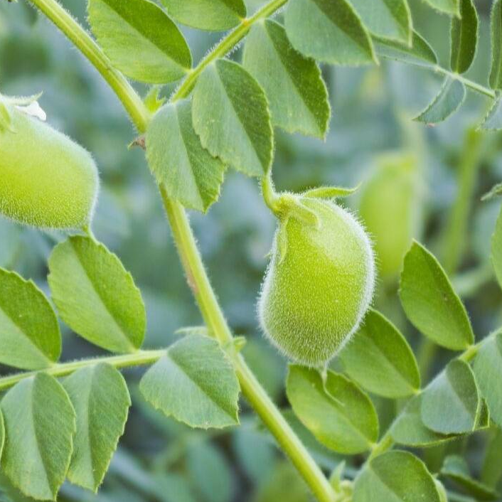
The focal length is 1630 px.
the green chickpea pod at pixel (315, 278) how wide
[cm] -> 1.4 cm
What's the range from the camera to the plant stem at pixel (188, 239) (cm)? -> 20.5 cm
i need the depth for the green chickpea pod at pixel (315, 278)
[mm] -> 202 mm
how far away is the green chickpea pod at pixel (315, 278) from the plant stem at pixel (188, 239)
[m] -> 0.017 m
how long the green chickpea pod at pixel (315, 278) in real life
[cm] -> 2.1 cm
